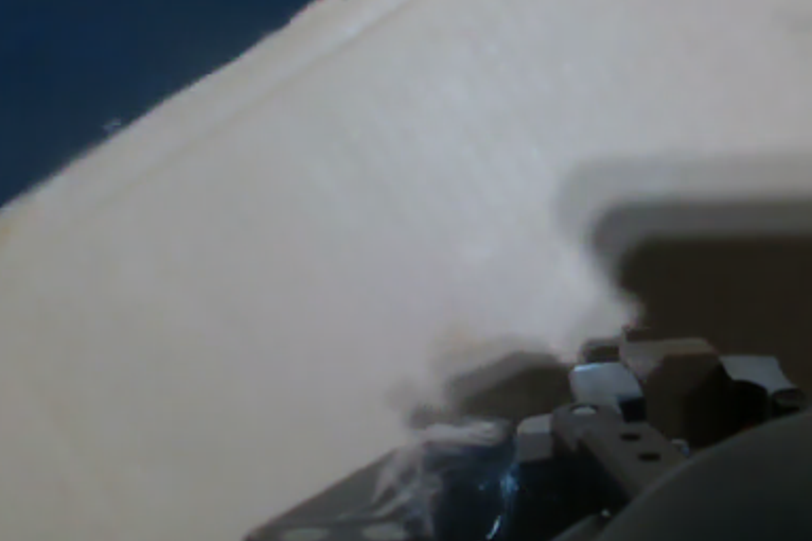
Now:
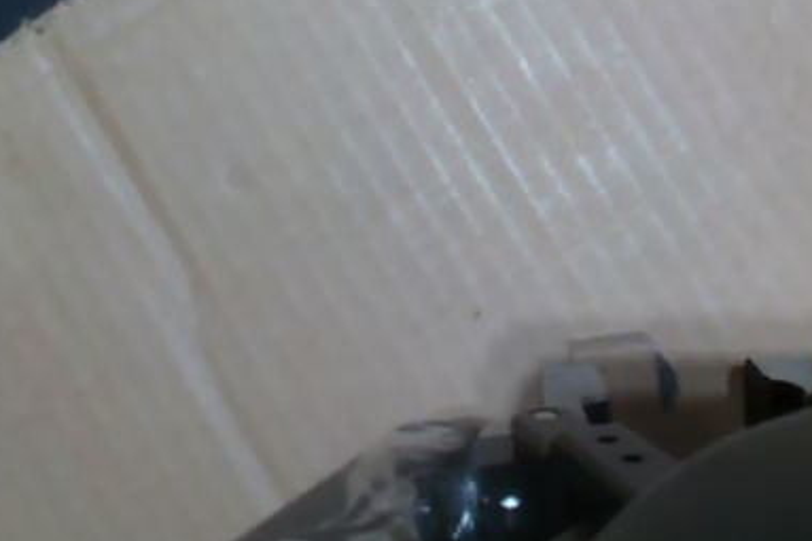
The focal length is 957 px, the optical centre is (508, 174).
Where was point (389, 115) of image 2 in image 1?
[21, 478]
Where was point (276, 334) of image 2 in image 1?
out of view
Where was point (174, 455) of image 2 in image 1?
out of view
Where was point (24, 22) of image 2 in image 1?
out of view
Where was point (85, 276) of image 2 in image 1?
out of view
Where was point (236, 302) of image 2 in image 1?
out of view
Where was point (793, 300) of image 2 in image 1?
out of view
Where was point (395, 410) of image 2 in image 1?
out of view
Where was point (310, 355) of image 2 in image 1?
out of view
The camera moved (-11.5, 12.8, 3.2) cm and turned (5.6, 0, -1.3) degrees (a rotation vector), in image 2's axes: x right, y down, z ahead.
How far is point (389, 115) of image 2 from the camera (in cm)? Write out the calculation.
Match in image 1: (21, 478)
Lens distortion: small
Corrected for the turn = (21, 478) rotated by (-5.6, 0, 1.3) degrees = (-5, 573)
Parallax in y = 573 − 115 = 458 px
Pixels from centre = 573 − 174 = 399 px
Depth = (focal length × move down − pixels from centre × move ahead) / parallax = (957 × 12.8 − 399 × 3.2) / 458 = (12249.6 − 1276.8) / 458 = 10972.8 / 458 = 24.0 cm
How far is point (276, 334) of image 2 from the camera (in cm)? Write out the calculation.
Match in image 1: out of view, so can't triangulate
Estimated depth ≈ 23.8 cm
